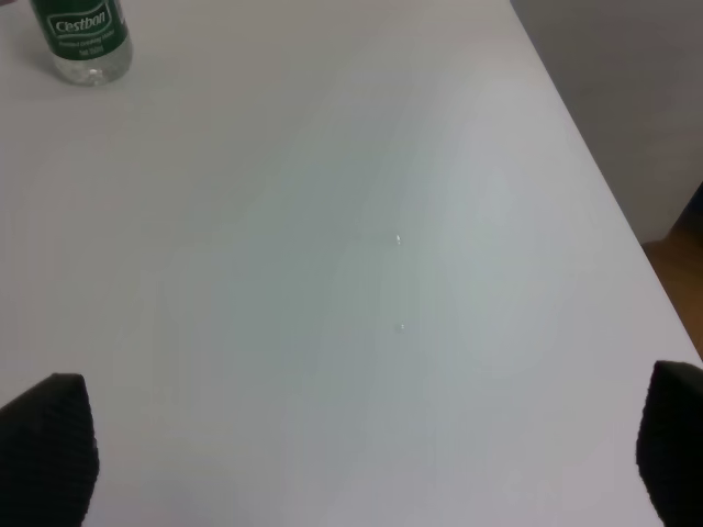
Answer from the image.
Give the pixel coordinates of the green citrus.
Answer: I can't see the green citrus here.
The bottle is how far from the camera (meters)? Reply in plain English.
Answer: The bottle sits 0.479 m from the camera.
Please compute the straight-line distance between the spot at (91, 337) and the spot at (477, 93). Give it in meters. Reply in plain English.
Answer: Between the spot at (91, 337) and the spot at (477, 93), the distance is 0.333 m.
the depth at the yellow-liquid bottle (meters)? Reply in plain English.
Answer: I can't answer that: there isn't a yellow-liquid bottle in the photo.
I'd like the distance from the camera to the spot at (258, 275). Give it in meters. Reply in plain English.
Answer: Relative to the camera, the spot at (258, 275) sits at a depth of 0.414 m.
